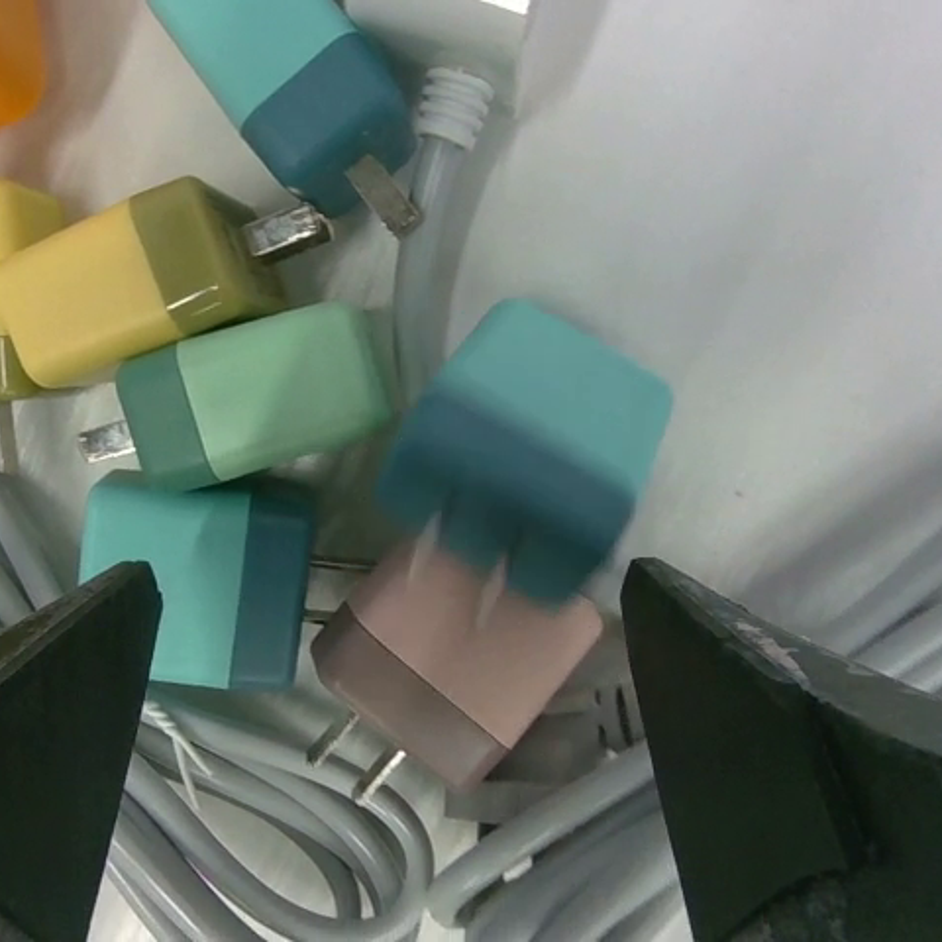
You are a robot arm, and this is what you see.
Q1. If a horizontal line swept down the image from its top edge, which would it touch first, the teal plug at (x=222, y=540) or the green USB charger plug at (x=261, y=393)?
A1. the green USB charger plug

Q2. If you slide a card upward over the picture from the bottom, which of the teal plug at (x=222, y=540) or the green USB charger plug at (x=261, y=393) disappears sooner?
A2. the teal plug

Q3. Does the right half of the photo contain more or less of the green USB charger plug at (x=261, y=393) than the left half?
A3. less

